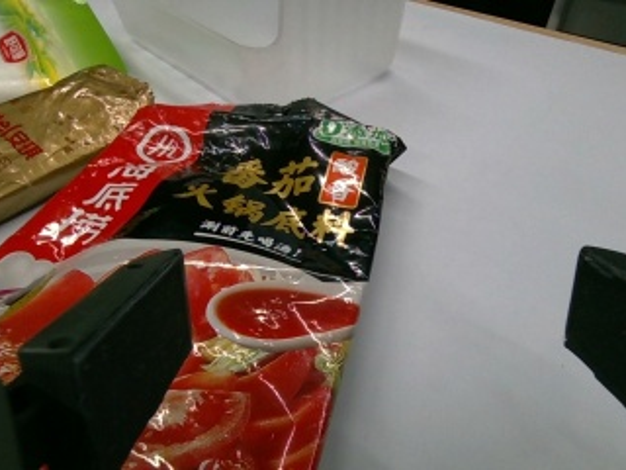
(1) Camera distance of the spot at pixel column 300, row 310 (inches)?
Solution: 5.7
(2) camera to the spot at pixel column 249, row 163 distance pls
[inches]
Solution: 8.4
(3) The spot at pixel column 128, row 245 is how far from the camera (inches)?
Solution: 6.3
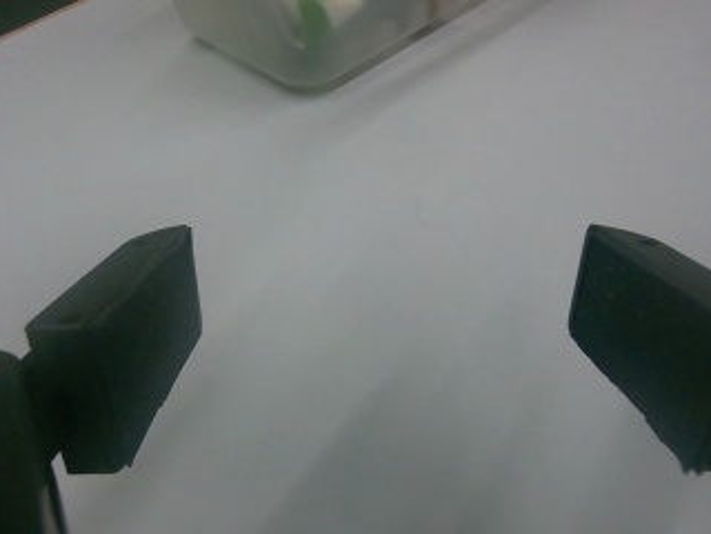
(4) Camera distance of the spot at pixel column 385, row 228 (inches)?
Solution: 7.1
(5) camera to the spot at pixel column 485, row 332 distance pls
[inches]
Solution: 5.8
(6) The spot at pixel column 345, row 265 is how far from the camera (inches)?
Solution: 6.7
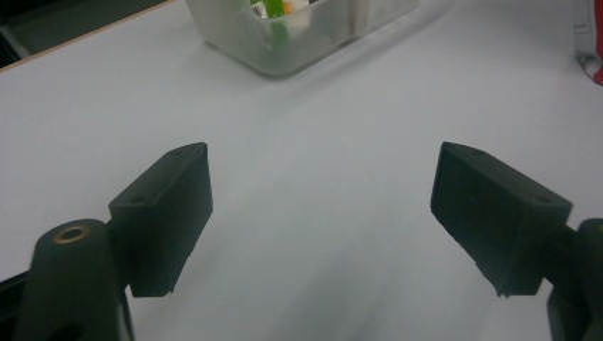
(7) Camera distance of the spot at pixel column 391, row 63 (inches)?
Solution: 10.3
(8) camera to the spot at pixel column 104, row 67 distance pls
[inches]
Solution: 11.5
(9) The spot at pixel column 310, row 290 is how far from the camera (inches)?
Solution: 5.3
